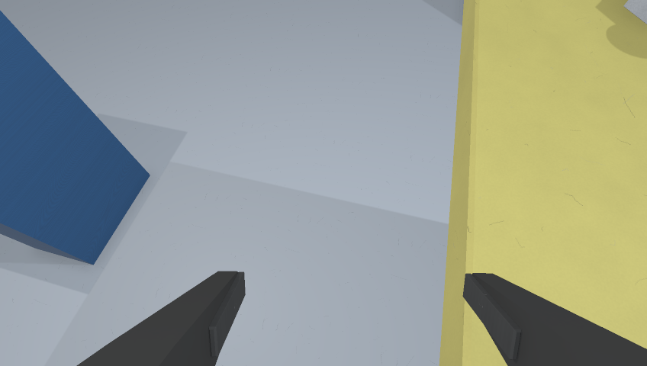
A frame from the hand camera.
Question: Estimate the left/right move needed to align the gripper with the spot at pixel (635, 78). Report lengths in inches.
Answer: Right by 6.3 in

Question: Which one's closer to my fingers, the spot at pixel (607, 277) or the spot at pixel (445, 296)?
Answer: The spot at pixel (445, 296)

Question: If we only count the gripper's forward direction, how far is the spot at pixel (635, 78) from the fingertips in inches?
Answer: 3.3 in

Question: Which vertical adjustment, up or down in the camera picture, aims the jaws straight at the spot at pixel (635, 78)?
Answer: Up

